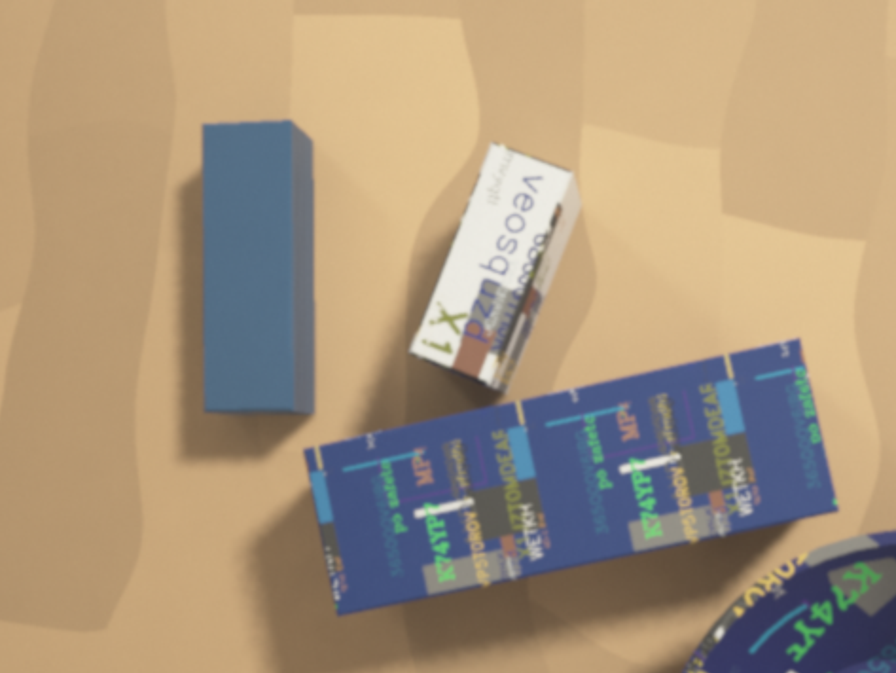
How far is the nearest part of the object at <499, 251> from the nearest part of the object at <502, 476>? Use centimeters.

0.6

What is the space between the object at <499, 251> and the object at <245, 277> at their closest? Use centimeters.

3.6

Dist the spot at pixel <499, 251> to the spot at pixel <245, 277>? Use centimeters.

7.5

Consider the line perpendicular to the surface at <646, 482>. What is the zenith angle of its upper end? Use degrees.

0

